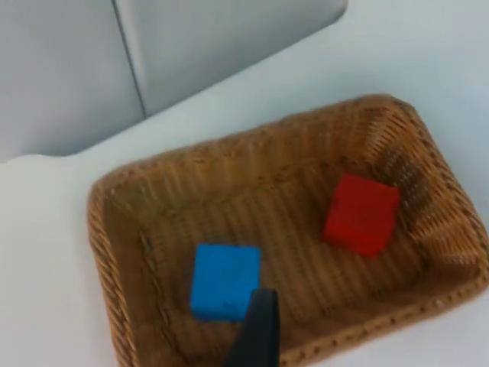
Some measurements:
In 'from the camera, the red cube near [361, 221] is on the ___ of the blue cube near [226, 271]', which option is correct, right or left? right
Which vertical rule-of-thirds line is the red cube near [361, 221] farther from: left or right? left
